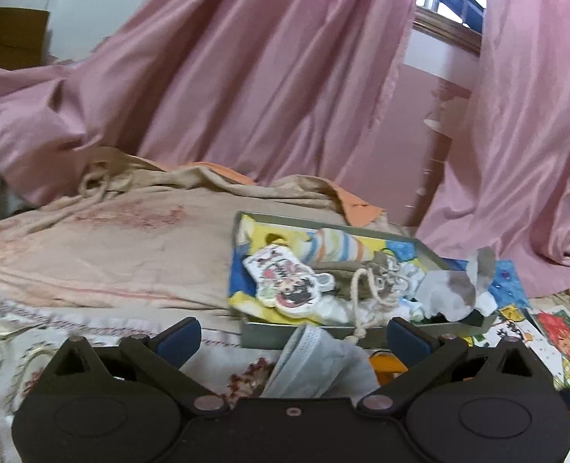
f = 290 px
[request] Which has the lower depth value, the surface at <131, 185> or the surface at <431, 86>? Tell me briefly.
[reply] The surface at <131, 185>, by the look of it.
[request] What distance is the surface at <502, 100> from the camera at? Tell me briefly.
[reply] 503 mm, roughly.
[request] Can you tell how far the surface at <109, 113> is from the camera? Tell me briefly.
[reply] 376 mm from the camera.
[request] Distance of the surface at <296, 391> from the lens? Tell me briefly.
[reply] Roughly 184 mm from the viewpoint.
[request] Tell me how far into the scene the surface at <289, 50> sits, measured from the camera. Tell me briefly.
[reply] Maybe 528 mm.
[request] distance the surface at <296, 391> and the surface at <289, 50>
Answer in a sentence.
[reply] My estimate is 609 mm.
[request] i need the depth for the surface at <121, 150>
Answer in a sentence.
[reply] I'd say 477 mm.
